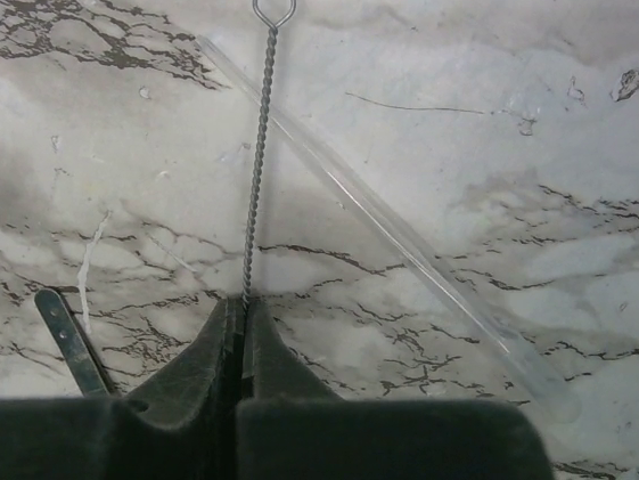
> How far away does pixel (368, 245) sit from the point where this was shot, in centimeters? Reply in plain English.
Pixel (368, 245) lies at roughly 14.4 centimeters from the camera.
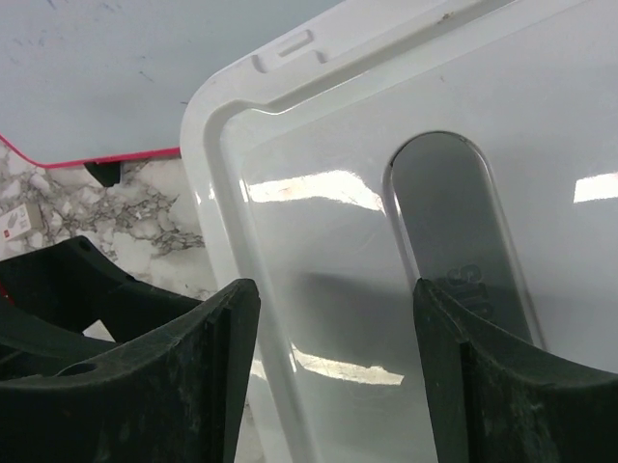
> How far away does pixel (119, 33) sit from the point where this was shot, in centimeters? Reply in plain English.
Pixel (119, 33) lies at roughly 29.5 centimeters from the camera.
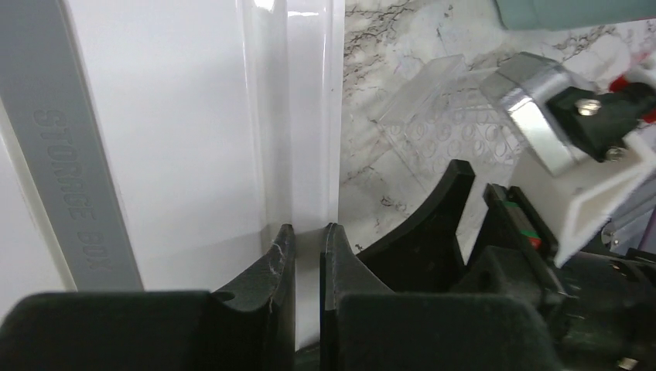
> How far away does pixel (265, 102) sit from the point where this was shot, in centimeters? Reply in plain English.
Pixel (265, 102) lies at roughly 14.3 centimeters from the camera.
